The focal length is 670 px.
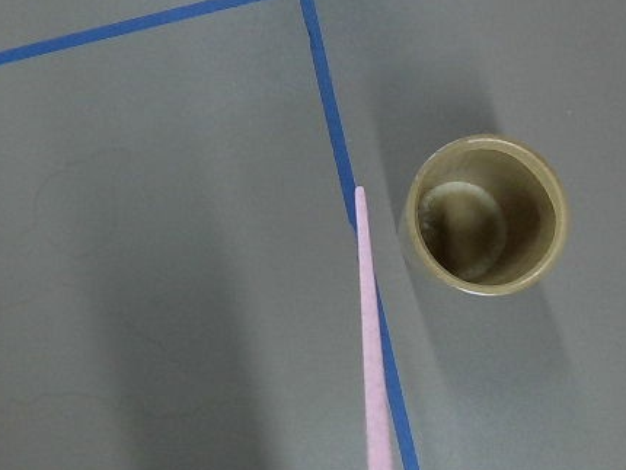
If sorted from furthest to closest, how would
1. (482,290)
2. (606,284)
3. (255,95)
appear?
(255,95)
(606,284)
(482,290)

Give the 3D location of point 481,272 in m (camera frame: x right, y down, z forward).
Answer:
(0.113, 0.025, 0.450)

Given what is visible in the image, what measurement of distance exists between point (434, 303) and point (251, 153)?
0.168 metres

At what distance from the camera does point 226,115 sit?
490 millimetres

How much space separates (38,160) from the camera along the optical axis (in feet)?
1.647

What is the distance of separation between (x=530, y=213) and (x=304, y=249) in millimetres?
160

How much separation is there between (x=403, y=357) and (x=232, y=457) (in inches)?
5.40

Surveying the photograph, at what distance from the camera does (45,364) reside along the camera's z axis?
49.0cm

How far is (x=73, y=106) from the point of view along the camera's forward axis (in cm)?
50.2

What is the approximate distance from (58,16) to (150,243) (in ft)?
0.618

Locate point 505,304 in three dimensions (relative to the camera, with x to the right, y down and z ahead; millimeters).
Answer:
(132, 48, 461)

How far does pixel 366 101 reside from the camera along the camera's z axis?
0.481 metres

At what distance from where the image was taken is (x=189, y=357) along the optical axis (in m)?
0.481

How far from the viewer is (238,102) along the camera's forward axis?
1.609 feet

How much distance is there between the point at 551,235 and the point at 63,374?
34.7 centimetres

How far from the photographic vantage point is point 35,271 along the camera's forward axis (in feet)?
1.628

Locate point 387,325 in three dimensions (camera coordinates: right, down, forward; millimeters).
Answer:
(52, 63, 468)

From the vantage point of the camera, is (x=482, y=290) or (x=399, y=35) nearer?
(x=482, y=290)

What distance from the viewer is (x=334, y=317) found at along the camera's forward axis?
47.2cm

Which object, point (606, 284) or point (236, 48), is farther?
point (236, 48)

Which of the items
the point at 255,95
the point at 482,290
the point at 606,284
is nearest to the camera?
the point at 482,290

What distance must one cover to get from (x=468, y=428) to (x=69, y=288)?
297 millimetres

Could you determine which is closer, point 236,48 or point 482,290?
point 482,290
